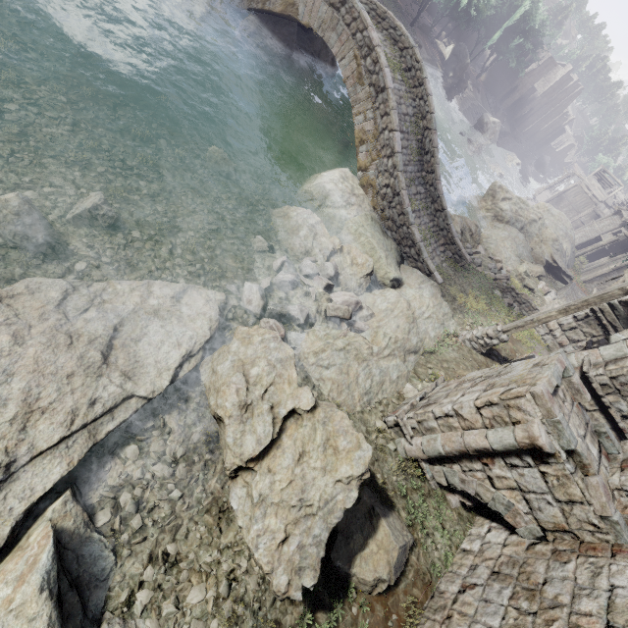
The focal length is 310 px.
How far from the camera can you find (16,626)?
3361 millimetres

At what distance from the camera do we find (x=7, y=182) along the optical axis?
6.87m

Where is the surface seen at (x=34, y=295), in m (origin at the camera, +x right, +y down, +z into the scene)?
(-4.89, -0.32, 5.50)

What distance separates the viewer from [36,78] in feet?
28.2

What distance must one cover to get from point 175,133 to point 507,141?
77.9 meters

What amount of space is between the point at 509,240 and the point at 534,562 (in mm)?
21025

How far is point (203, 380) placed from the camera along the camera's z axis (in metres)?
6.27

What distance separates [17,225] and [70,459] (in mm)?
4605

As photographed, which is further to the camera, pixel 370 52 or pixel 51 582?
pixel 370 52

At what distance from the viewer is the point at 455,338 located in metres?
11.7

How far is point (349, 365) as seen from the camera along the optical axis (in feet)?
27.5

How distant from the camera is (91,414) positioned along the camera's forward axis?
16.2ft

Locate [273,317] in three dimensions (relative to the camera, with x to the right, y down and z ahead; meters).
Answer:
(-1.10, 0.09, 8.48)

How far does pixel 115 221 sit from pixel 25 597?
697cm

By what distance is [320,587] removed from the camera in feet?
17.3

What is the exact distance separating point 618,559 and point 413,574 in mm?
3213

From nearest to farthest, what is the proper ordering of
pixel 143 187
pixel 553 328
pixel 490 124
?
pixel 143 187
pixel 553 328
pixel 490 124

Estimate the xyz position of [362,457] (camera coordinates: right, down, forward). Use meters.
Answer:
(0.74, 2.19, 4.78)

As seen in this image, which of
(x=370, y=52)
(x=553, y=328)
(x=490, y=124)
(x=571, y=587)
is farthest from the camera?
(x=490, y=124)

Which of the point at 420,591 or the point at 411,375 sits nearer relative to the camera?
the point at 420,591

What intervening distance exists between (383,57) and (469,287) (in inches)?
395

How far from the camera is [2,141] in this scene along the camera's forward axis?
7.25 metres

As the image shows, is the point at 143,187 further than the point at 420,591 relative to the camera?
Yes
